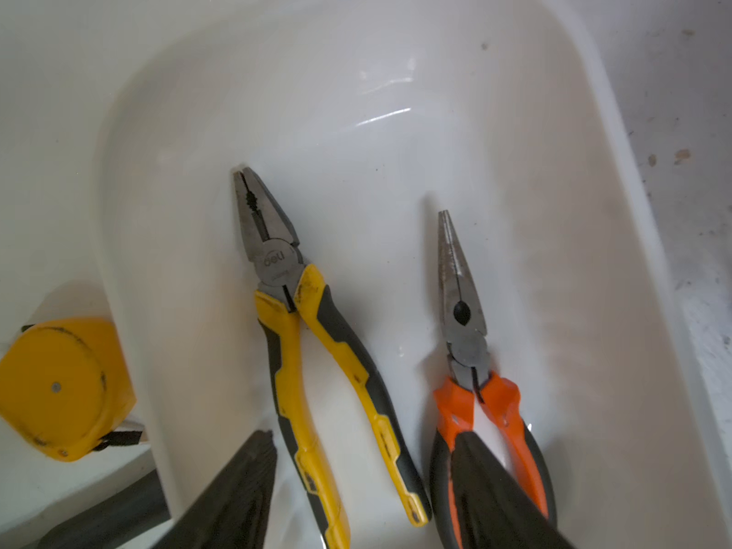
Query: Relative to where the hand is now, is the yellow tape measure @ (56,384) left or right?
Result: The yellow tape measure @ (56,384) is positioned to the gripper's left.
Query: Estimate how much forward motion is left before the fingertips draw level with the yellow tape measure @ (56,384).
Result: Along the gripper's pointing direction, the yellow tape measure @ (56,384) lies ahead of the fingertips by 4.5 cm.
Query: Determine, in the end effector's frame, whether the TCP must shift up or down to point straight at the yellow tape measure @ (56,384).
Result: To aim directly at the yellow tape measure @ (56,384), the end effector must shift, in its own frame, down.
